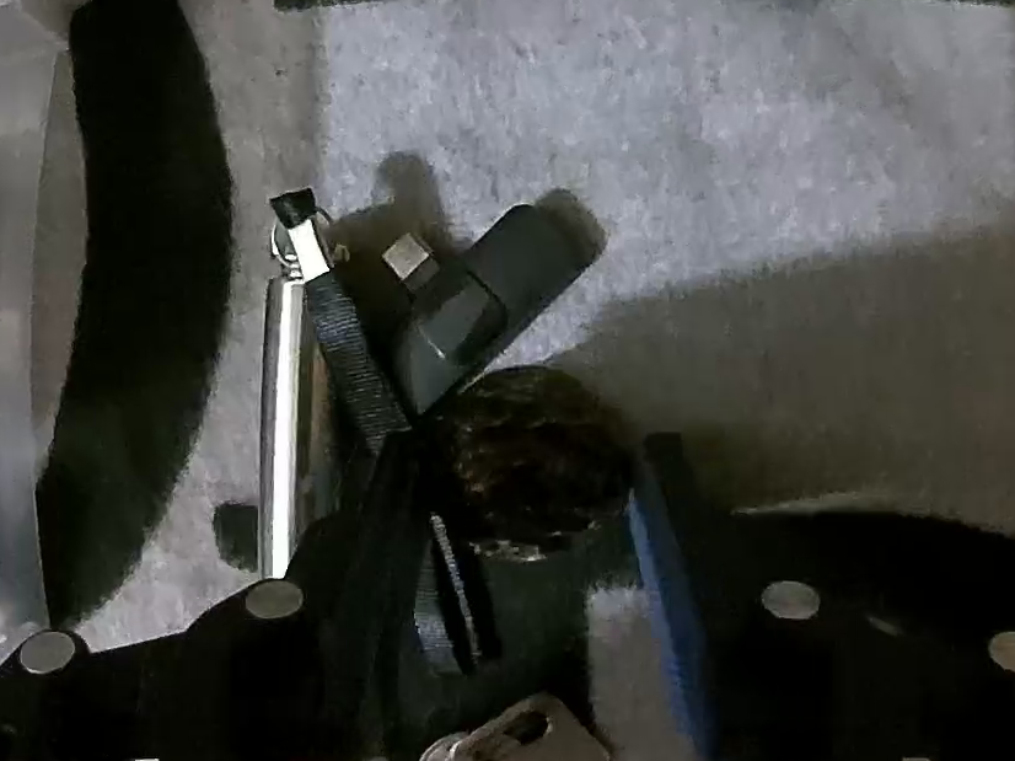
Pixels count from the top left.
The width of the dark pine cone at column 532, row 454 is 2.9 centimeters.
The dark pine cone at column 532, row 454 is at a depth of 11.7 centimeters.
